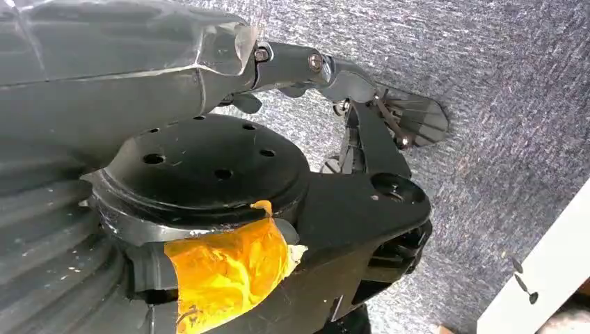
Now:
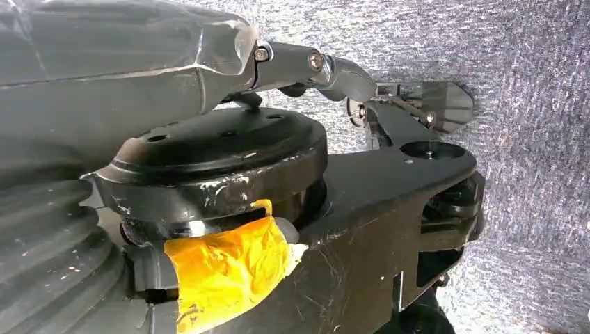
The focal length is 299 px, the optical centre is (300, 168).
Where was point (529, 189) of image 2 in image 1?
[469, 214]
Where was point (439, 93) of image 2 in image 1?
[421, 108]
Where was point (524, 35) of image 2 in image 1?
[511, 79]
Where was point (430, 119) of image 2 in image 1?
[405, 142]
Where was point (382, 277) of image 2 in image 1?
[324, 301]
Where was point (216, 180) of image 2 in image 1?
[205, 230]
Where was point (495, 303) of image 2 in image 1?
[410, 297]
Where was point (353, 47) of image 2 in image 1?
[355, 36]
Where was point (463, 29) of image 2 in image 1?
[461, 54]
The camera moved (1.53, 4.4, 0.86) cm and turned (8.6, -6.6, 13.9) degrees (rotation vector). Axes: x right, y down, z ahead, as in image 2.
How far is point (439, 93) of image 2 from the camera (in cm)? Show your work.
Match in image 1: (421, 108)
Lens distortion: small
Without the rotation = (421, 108) rotated by (-8.6, 6.6, -13.9) degrees = (446, 119)
Parallax in y = 119 - 93 = 26 px
Pixels from centre = 119 - 168 = -49 px
Depth = (focal length * move down - pixels from centre * move ahead) / parallax = (299 * 4.4 - (-49) * 0.86) / 26 = (1315.6 - (-42.14)) / 26 = 1357.74 / 26 = 52.2 cm
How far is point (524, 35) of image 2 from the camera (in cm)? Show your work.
Match in image 1: (511, 79)
Lens distortion: small
Without the rotation = (511, 79) rotated by (-8.6, 6.6, -13.9) degrees = (531, 67)
Parallax in y = 67 - 35 = 32 px
Pixels from centre = 67 - 168 = -101 px
Depth = (focal length * move down - pixels from centre * move ahead) / parallax = (299 * 4.4 - (-101) * 0.86) / 32 = (1315.6 - (-86.86)) / 32 = 1402.46 / 32 = 43.8 cm
